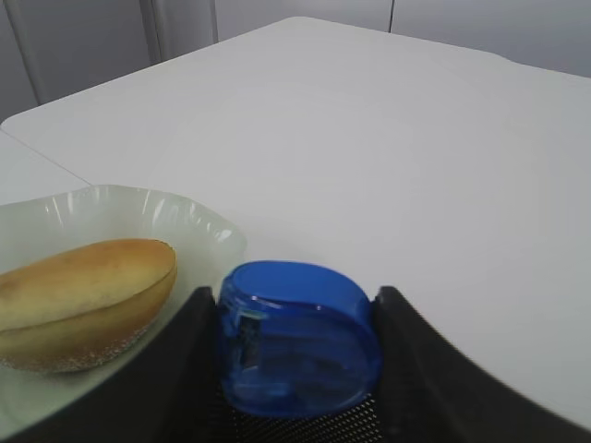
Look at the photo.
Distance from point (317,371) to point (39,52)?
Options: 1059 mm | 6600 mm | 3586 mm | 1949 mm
1059 mm
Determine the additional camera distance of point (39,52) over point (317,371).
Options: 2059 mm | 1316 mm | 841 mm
841 mm
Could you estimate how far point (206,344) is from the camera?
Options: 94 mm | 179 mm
94 mm
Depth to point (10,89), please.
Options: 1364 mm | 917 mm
917 mm
